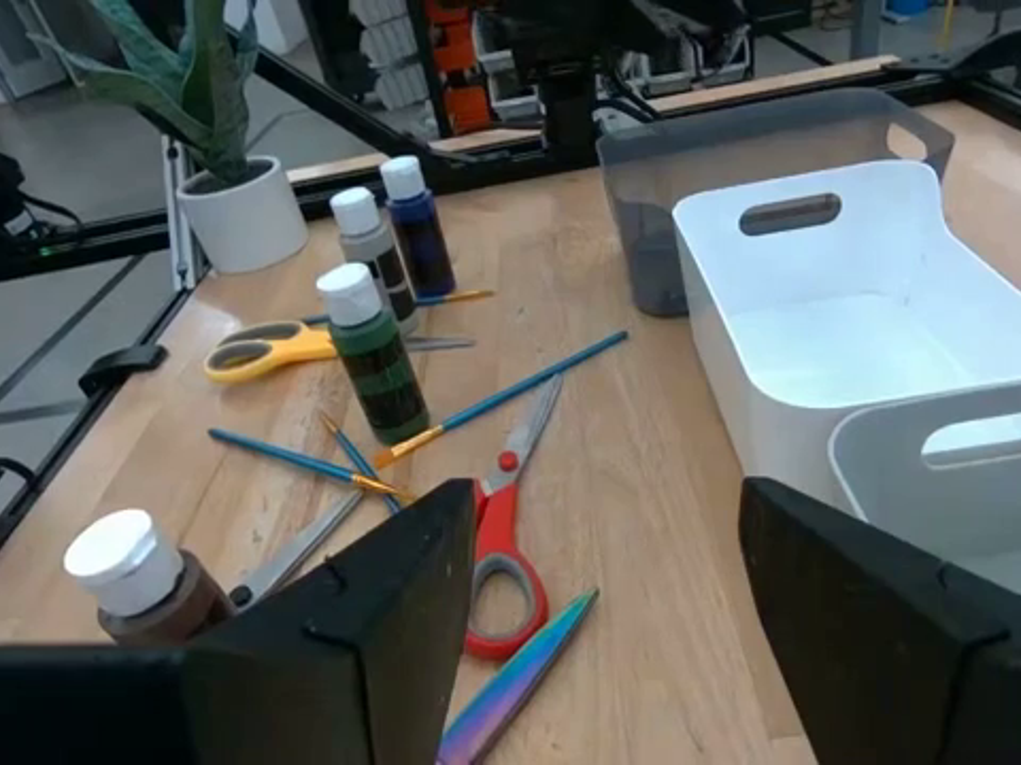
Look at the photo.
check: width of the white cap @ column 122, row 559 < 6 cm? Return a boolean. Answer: true
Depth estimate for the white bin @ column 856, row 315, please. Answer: 39.6 cm
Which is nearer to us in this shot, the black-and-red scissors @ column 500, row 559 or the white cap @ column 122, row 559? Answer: the white cap
